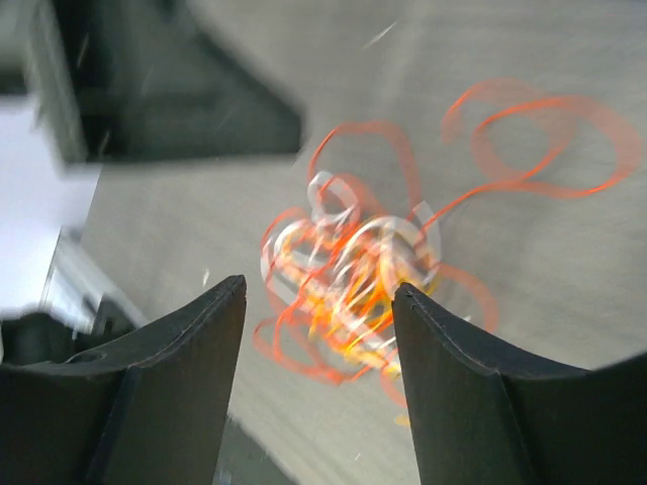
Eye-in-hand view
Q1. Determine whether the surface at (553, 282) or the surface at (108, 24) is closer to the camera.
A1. The surface at (108, 24)

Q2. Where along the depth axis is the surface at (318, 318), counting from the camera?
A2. Approx. 32.7cm

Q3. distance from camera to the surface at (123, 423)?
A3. Approx. 6.1cm

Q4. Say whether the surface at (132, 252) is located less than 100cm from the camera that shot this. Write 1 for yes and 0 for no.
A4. 1

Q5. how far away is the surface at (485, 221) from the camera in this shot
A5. Approx. 26.0cm

